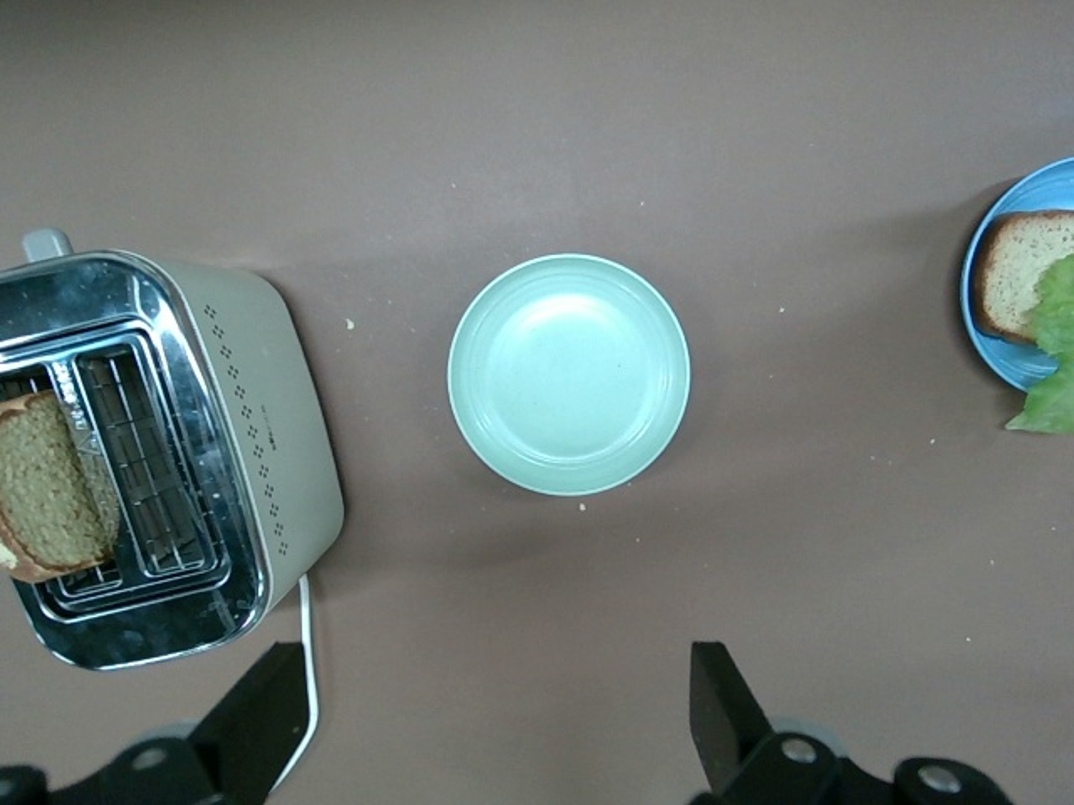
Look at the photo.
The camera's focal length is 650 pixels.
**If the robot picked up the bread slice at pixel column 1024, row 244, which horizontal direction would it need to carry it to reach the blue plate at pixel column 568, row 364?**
Left.

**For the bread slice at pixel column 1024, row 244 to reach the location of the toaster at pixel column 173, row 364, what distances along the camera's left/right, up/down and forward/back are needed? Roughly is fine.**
0.60 meters left, then 0.11 meters down, then 0.15 meters back.

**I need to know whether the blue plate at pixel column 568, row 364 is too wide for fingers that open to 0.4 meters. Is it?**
No.

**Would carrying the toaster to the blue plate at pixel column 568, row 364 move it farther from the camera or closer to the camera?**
Farther.

